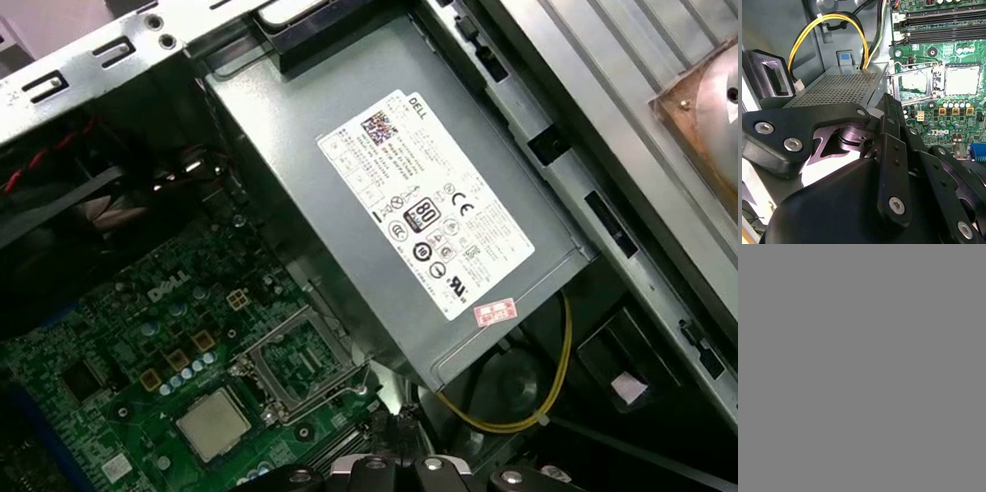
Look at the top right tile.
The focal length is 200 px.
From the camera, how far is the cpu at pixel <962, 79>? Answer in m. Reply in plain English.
The cpu at pixel <962, 79> sits 0.255 m from the camera.

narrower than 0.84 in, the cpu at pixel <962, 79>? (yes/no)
No.

